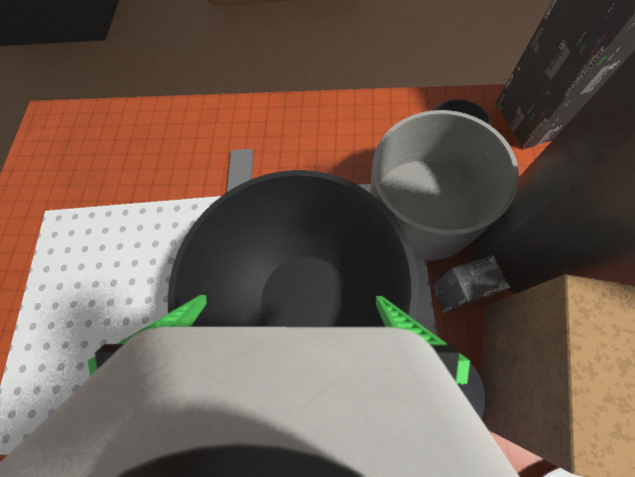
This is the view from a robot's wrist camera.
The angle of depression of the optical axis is 70 deg.
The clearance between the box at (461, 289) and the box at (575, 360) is 0.2 inches.
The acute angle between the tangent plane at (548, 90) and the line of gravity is 0 deg.
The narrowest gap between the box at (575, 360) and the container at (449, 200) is 1.9 inches.
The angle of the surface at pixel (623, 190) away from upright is 0 deg.
